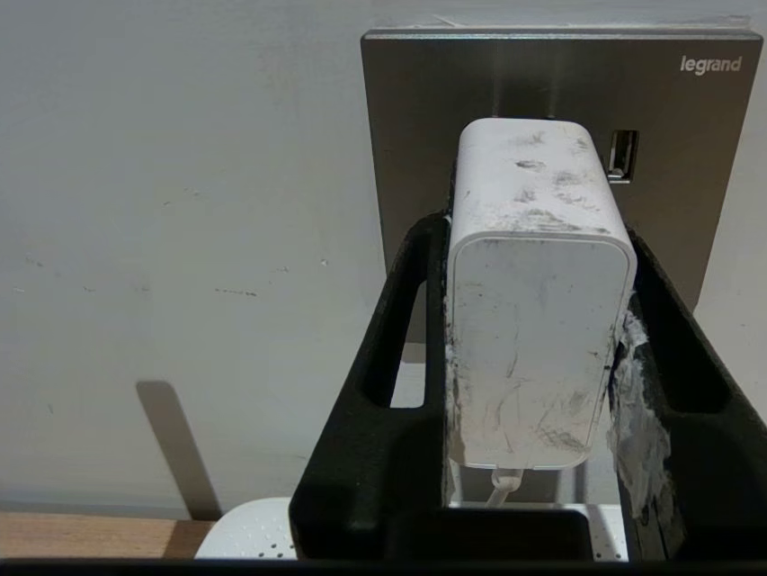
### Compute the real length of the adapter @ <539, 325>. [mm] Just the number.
70

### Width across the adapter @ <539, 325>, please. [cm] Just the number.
2.9

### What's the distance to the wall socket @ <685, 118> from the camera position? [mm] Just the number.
128

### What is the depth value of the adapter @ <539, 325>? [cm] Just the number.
9.8

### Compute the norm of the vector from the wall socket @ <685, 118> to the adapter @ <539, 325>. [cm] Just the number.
6.3

